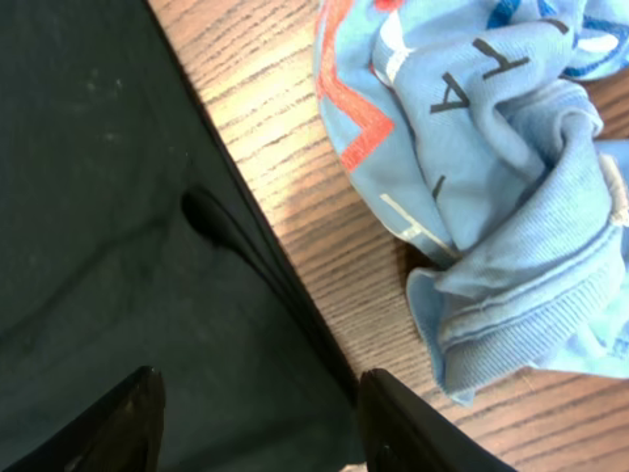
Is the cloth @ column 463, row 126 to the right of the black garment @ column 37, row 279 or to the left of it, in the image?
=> Right
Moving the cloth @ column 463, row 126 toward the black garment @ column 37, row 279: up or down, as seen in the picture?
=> Down
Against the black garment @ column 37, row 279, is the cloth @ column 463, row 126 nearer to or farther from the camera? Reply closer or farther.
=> Closer
